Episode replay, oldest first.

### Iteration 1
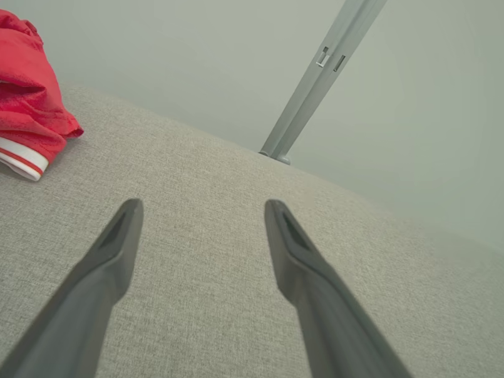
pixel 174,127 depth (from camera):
36.9 cm
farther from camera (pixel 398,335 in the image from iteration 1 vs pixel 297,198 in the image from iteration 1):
pixel 297,198 in the image from iteration 1

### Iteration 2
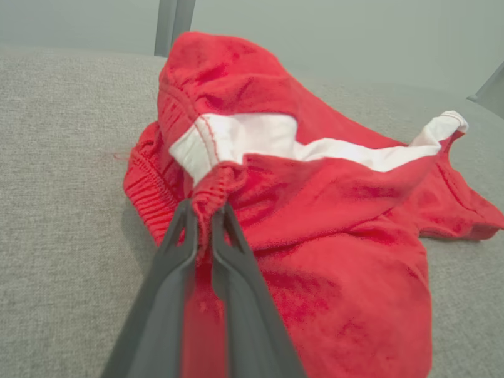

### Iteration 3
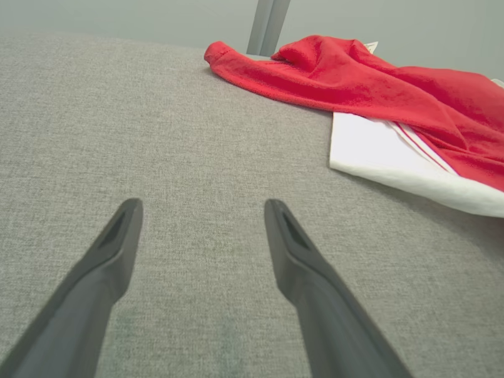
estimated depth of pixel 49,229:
13.9 cm
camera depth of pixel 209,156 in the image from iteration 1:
34.9 cm
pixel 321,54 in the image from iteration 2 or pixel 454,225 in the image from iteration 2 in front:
pixel 454,225 in the image from iteration 2
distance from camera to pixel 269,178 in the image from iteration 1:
37.9 cm
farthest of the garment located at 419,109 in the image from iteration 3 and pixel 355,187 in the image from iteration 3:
the garment located at 419,109 in the image from iteration 3
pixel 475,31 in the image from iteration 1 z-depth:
64.0 cm
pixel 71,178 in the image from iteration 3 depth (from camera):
16.4 cm
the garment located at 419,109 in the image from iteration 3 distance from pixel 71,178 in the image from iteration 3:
28.6 cm
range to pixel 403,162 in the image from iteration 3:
25.7 cm
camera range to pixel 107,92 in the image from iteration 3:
23.5 cm
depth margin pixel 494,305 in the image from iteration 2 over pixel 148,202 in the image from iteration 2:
6.9 cm
